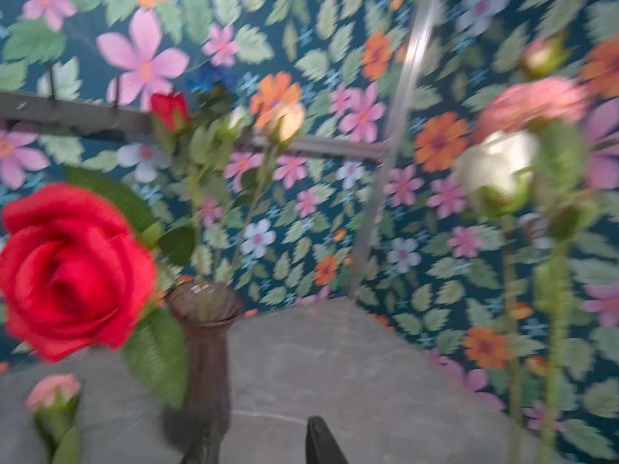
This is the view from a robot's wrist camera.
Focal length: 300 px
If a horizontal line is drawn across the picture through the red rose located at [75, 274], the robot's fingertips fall below it.
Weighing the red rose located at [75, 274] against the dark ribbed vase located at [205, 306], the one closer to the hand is the red rose.
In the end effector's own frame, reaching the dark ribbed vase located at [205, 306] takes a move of 8.2 cm to the left, 14.2 cm down and 26.7 cm forward.
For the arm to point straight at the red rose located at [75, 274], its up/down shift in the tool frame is 3.1 cm up.
